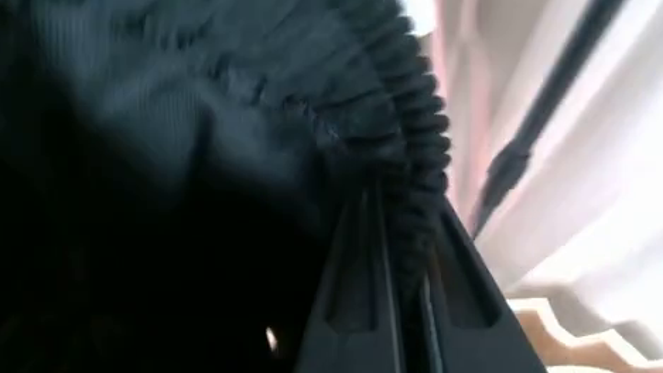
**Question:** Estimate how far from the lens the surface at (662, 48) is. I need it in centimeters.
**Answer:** 53

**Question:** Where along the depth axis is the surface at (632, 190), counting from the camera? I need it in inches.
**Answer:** 27

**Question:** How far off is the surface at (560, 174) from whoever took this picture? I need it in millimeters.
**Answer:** 805

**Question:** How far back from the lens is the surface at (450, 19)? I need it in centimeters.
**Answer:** 68

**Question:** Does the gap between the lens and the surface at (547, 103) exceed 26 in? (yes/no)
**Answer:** no

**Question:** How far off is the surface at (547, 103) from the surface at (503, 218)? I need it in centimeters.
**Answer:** 72

